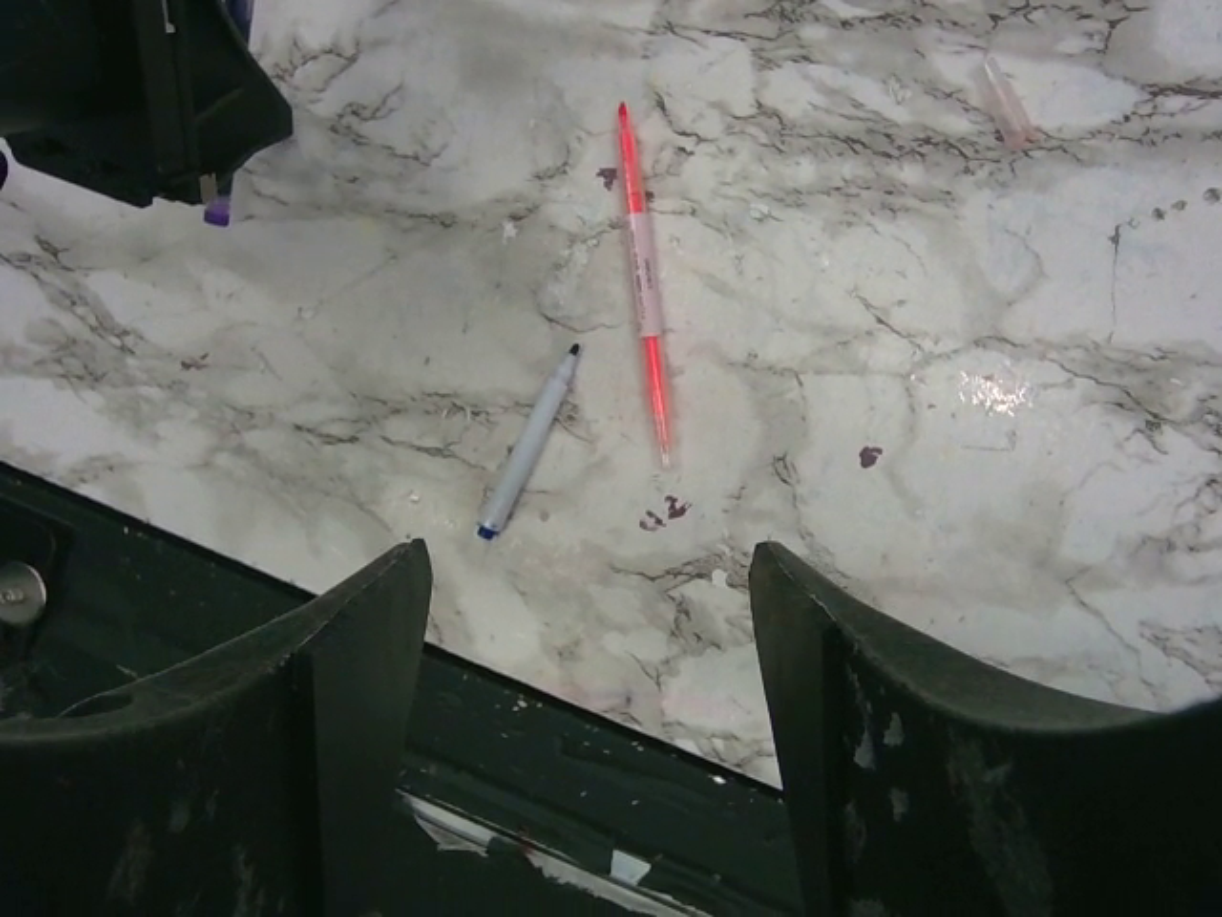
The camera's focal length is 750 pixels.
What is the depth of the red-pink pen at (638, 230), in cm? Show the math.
Real size ~ 14.4 cm
Edge pixels: (624, 103), (666, 464)
Size in the image = sqrt((666 - 624)**2 + (464 - 103)**2) = 363 px
Distance from the camera = focal length * real size / size in the image = 750 * 14.4 / 363 = 29.8 cm
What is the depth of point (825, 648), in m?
0.093
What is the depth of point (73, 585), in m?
0.342
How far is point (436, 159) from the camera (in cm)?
31.0
